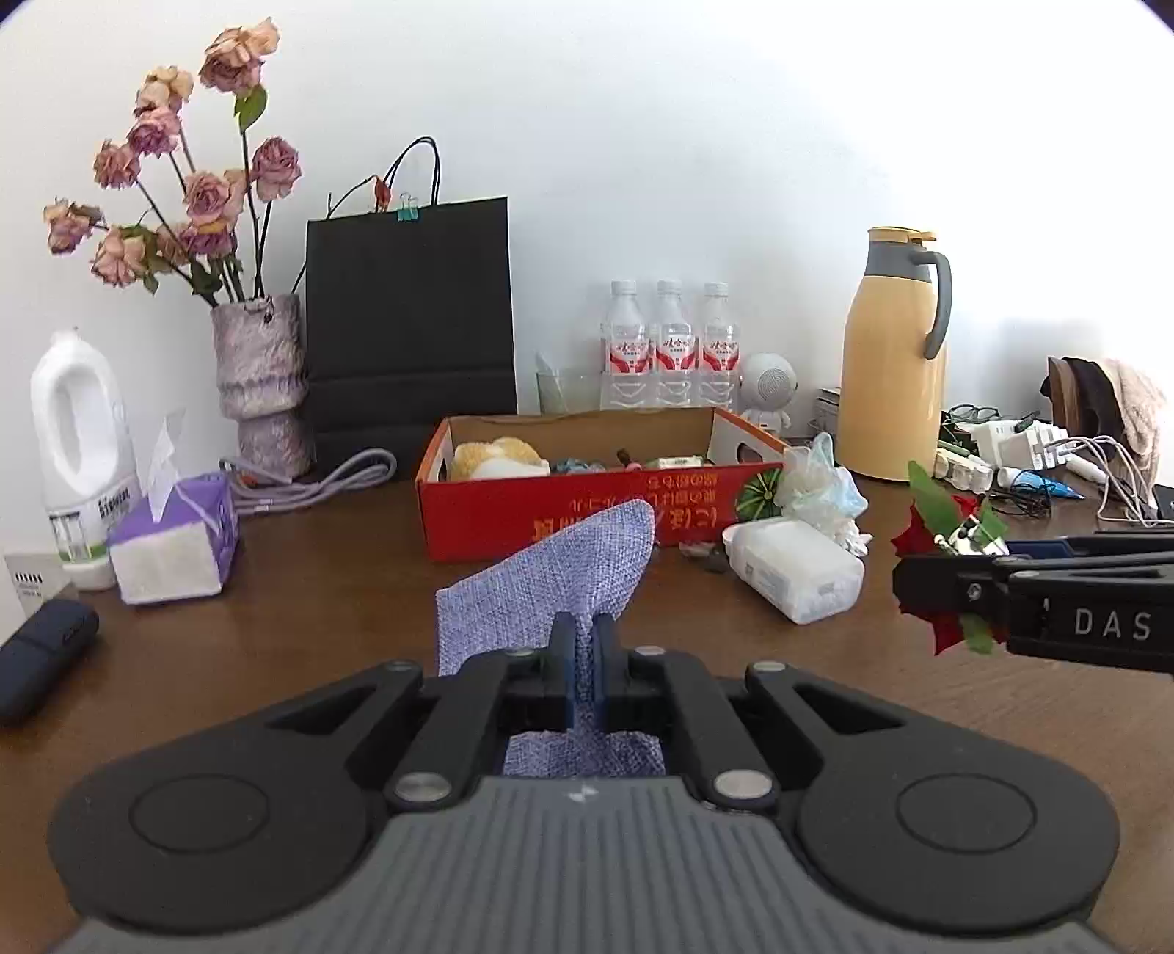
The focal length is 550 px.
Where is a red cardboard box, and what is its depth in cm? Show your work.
Pixel: (470, 518)
Opposite edges: (416, 491), (755, 474)
Size in pixels = √((755 - 416)² + (491 - 474)²) = 339 px
Physical size ≈ 27.3 cm
Distance = focal length · physical size / size in pixels = 550 · 27.3 / 339 = 44.3 cm
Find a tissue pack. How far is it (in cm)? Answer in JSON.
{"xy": [177, 558], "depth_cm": 34.5}
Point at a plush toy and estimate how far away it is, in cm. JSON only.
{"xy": [503, 459], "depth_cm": 52.7}
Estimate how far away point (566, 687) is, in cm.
9.7
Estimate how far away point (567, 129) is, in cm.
62.0
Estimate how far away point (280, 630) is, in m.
0.337
